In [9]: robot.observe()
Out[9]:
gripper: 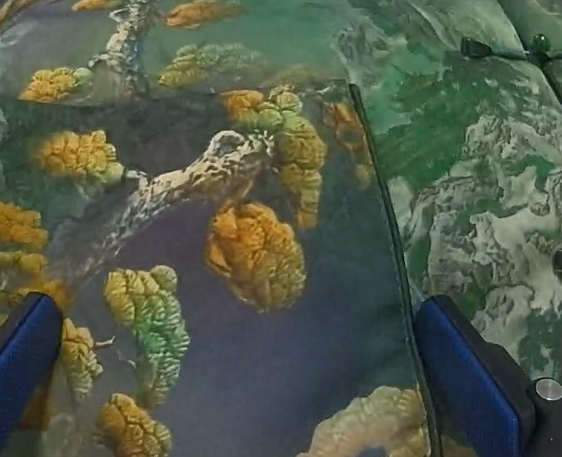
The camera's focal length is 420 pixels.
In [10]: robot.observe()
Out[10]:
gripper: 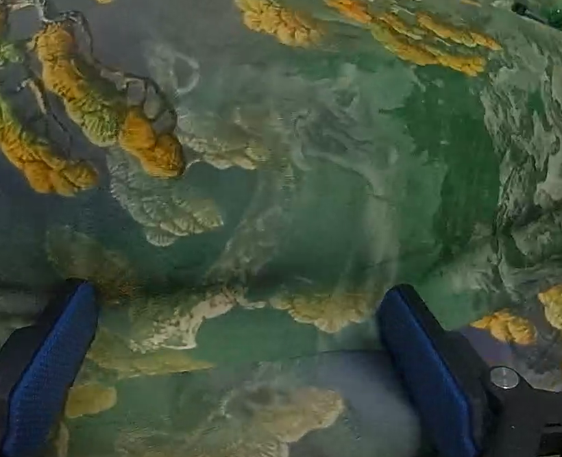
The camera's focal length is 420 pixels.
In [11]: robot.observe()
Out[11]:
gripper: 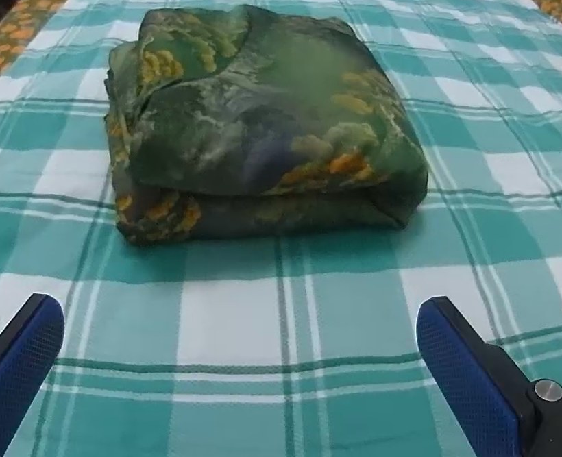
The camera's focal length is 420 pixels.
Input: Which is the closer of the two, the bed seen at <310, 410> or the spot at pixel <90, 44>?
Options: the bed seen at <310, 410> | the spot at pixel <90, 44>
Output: the bed seen at <310, 410>
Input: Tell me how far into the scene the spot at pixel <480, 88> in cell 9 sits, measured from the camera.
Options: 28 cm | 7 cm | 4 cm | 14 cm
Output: 14 cm
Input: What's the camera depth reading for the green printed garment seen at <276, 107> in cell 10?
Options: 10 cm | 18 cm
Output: 10 cm
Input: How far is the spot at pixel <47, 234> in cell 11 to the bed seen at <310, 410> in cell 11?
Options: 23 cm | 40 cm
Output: 23 cm
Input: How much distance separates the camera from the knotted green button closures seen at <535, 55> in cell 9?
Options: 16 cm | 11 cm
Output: 16 cm
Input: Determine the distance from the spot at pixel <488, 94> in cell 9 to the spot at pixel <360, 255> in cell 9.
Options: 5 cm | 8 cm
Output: 8 cm
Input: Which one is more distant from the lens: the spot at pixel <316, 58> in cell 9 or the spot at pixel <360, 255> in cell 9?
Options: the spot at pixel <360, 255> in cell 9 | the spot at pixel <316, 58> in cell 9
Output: the spot at pixel <316, 58> in cell 9
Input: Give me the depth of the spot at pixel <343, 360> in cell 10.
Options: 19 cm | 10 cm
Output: 10 cm
